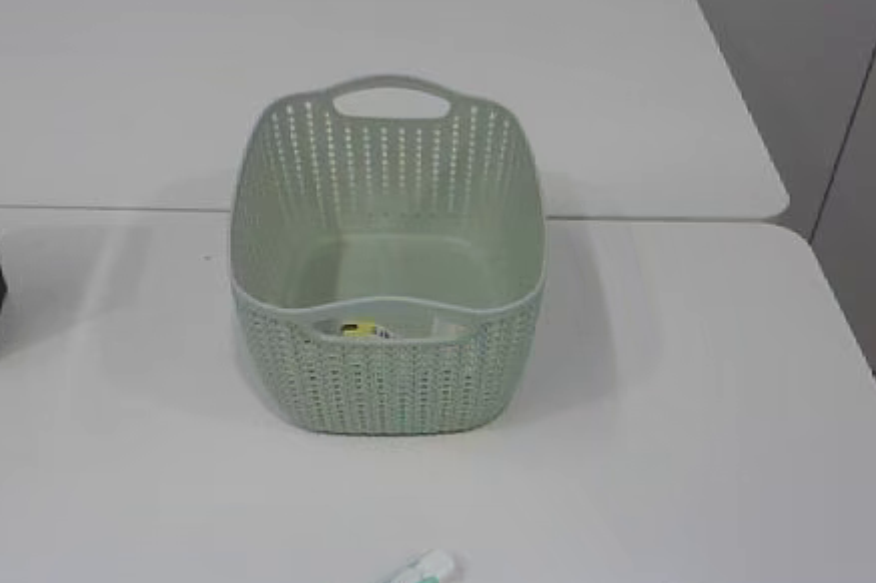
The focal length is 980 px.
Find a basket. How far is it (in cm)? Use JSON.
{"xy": [389, 241], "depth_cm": 62.7}
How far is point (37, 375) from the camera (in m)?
0.53
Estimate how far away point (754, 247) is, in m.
0.65
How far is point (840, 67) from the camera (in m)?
1.25
